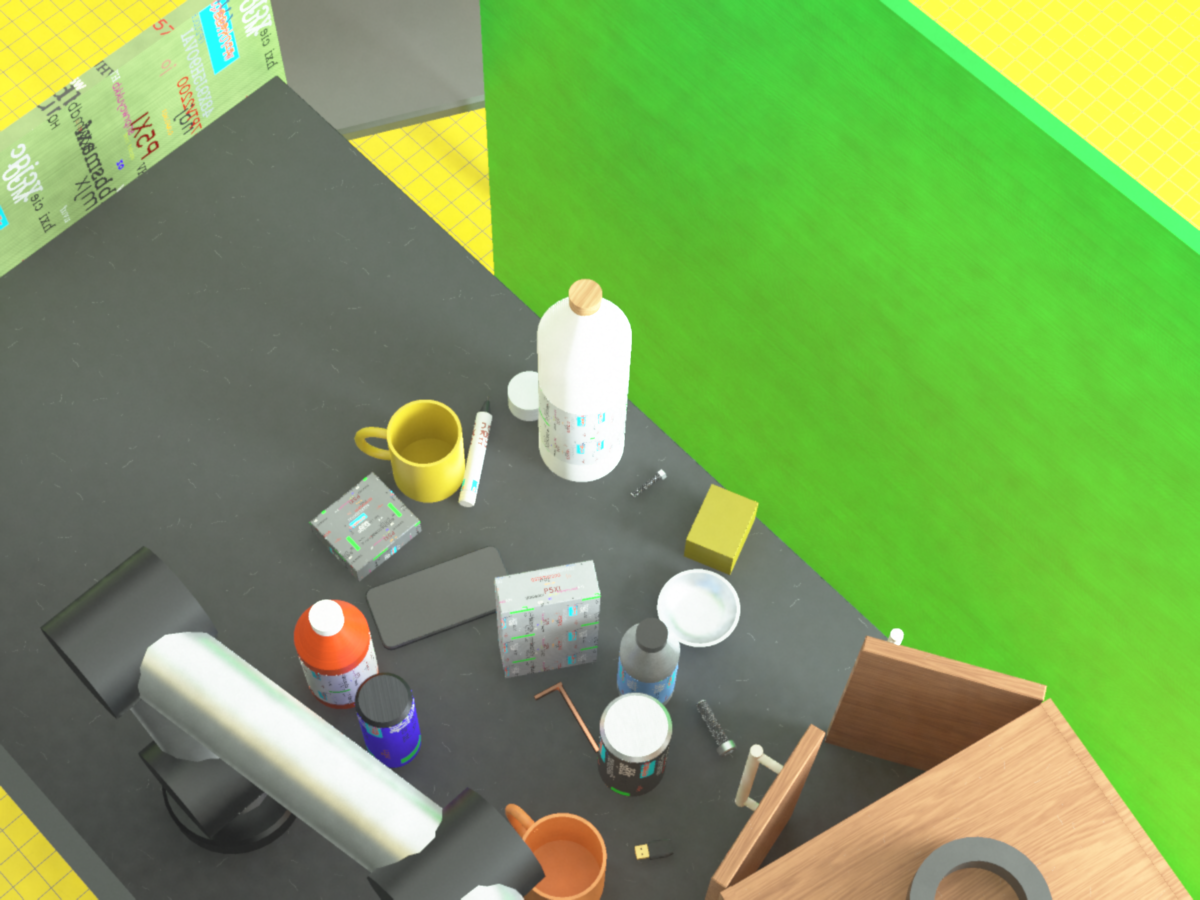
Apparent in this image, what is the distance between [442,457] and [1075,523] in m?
0.73

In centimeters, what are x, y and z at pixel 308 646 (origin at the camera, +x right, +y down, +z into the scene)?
(-26.9, 18.1, 183.2)

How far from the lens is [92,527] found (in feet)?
6.62

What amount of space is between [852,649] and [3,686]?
837mm

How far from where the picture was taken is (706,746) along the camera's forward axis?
1.93m

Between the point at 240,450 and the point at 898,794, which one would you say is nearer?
the point at 898,794

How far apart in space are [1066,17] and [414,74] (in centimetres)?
127.1

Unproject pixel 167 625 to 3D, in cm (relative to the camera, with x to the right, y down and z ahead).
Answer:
(-36.4, 14.8, 167.4)

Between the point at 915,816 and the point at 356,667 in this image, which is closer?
the point at 915,816

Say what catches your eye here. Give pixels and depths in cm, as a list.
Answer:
- bowl (699, 607): 199.1 cm
- can (388, 719): 179.9 cm

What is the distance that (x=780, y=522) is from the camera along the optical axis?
2910mm

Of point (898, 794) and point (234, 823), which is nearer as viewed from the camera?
point (898, 794)

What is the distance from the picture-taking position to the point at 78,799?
189.8cm

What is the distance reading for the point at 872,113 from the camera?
2.00m

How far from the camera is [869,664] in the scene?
1722 millimetres

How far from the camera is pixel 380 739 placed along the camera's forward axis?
183.2 centimetres

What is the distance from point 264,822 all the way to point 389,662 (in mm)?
204

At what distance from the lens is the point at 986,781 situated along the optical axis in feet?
5.41
